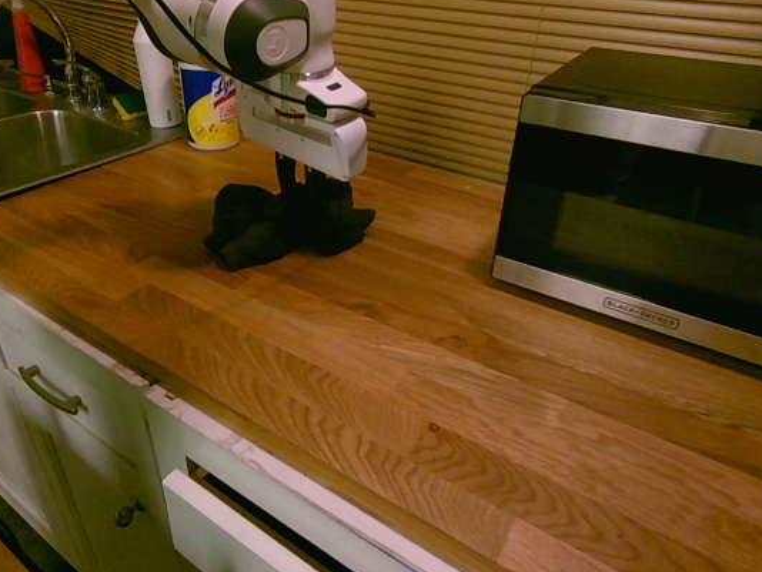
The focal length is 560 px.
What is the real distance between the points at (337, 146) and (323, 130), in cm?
2.7
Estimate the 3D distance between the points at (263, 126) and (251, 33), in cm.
20.9
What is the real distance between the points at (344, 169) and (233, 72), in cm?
17.6
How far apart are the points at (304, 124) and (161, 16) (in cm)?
20.0
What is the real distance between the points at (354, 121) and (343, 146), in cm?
3.3
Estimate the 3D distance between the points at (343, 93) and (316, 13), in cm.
9.0
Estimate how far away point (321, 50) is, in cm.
63.7
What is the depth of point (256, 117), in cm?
74.8
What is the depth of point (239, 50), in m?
0.547
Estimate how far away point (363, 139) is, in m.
0.667
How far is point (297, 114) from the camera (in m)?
0.681
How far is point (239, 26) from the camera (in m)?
0.537
